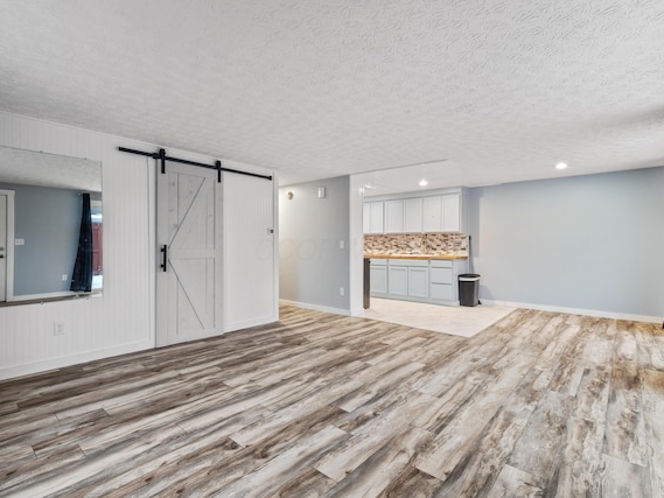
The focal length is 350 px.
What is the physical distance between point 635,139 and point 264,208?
476cm

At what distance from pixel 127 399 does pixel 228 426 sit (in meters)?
1.03

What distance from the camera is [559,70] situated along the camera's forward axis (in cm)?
238

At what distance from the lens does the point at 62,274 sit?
3.52 m

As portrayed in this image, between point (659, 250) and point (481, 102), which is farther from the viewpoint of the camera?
point (659, 250)

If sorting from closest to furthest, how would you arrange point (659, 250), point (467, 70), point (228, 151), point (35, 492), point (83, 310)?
point (35, 492)
point (467, 70)
point (83, 310)
point (228, 151)
point (659, 250)

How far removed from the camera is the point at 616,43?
2.04m

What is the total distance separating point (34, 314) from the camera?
11.0 ft

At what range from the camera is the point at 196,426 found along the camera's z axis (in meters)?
2.38

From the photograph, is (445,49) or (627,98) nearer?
(445,49)

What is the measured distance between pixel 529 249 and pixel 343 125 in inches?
194

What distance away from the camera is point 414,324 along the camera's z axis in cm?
535

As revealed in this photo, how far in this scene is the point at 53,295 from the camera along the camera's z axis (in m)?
3.45

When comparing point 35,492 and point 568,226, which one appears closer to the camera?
point 35,492

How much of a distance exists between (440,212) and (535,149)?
9.88 feet

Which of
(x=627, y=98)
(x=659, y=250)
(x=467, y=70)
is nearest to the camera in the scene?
(x=467, y=70)

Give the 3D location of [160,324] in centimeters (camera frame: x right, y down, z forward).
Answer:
(-210, 93, 421)

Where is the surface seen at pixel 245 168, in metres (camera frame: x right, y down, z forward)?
(-1.29, -1.20, 5.15)

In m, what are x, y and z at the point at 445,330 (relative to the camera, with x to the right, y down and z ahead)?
(1.63, 1.18, 4.99)

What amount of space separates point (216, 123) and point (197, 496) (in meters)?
3.04

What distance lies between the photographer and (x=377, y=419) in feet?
8.13

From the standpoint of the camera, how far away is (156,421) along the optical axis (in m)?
2.45

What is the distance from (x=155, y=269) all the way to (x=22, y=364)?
4.88ft
